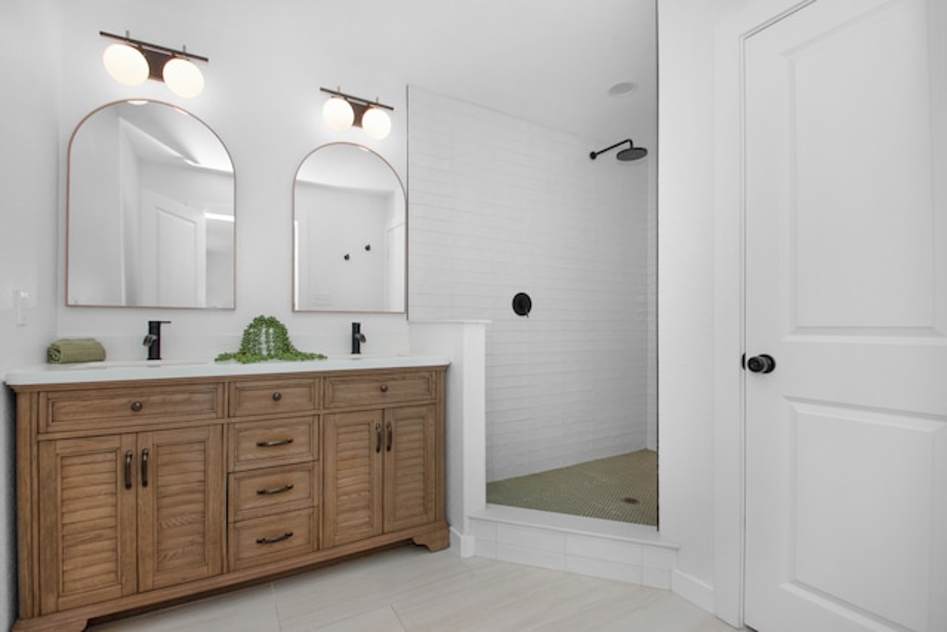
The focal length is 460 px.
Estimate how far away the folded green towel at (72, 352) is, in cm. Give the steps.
Edges: (46, 352), (105, 350)
Real span: about 25.4 cm
Span in the image = sqrt((105 - 46)^2 + (352 - 350)^2) = 59 px
Distance = focal length * real span / span in the image = 460 * 25.4 / 59 = 198.0 cm
